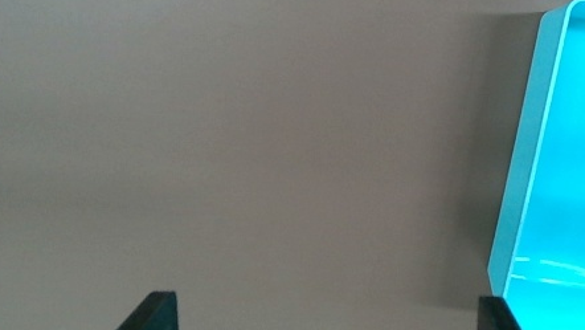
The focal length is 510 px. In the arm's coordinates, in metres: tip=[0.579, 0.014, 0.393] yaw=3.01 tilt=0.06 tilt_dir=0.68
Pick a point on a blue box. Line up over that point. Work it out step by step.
Blue box: pixel (523, 158)
Going straight down, the gripper lands at: (368, 115)
Gap right in the image ≈ 0.153 m
Gap up in the image ≈ -0.034 m
Image right, in the arm's axes = (cos(yaw), sin(yaw)) = (cos(3.01), sin(3.01)) = (-0.991, 0.131)
Image up, in the arm's axes = (-sin(yaw), cos(yaw)) = (-0.131, -0.991)
Move = gap right · image right + gap up · image up = 0.153 · (-0.991, 0.131) + (-0.034) · (-0.131, -0.991) = (-0.147, 0.054) m
Goal = tip + move = (0.579, 0.014) + (-0.147, 0.054) = (0.432, 0.068) m
Length of the move = √((-0.147)² + 0.054²) = 0.157 m
Lined up to begin with (within 0.02 m)? 0.157 ≥ 0.02, so no
